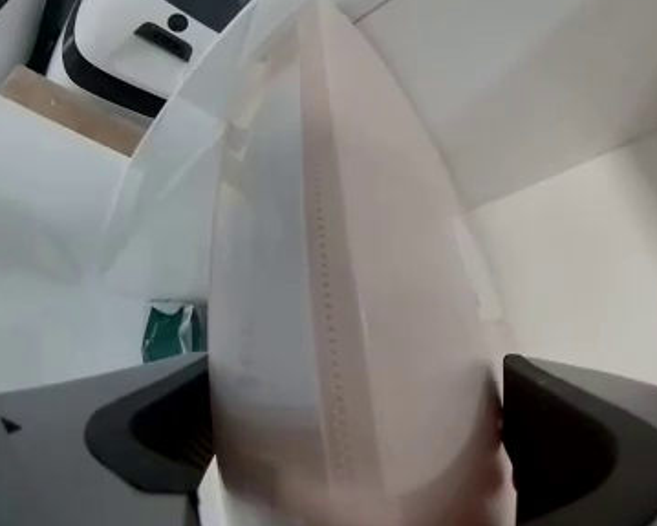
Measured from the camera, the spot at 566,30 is 3 inches away.
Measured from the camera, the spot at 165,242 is 11 inches away.
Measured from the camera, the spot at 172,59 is 24 inches away.
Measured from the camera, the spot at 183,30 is 21 inches away.
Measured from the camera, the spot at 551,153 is 7 inches away.
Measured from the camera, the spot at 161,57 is 23 inches away.
